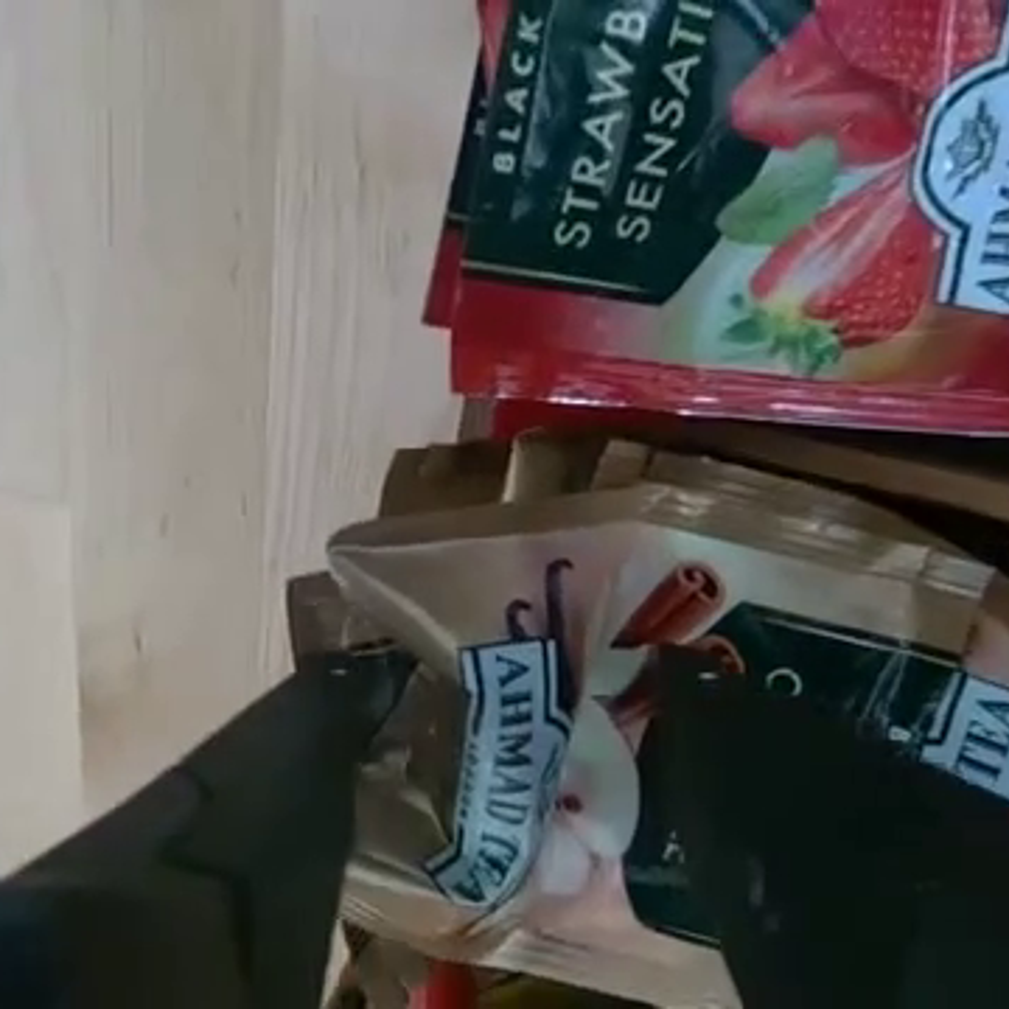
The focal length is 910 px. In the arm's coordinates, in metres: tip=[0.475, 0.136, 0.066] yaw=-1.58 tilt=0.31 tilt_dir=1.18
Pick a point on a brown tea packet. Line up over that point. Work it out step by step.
Brown tea packet: pixel (592, 763)
Where the gripper would land: (497, 672)
Gap right in the picture ≈ 0.012 m
Gap up in the picture ≈ -0.006 m
Picture right, in the arm's axes = (cos(yaw), sin(yaw)) = (cos(-1.58), sin(-1.58)) = (-0.009, -1.000)
Picture up, in the arm's axes = (-sin(yaw), cos(yaw)) = (1.000, -0.009)
Move = gap right × picture right + gap up × picture up = 0.012 × (-0.009, -1.000) + (-0.006) × (1.000, -0.009) = (-0.006, -0.012) m
New position = tip + move = (0.475, 0.136) + (-0.006, -0.012) = (0.469, 0.124) m
Length of the move = √((-0.006)² + (-0.012)²) = 0.013 m
Already lined up (within 0.02 m)? 0.013 < 0.02, so yes
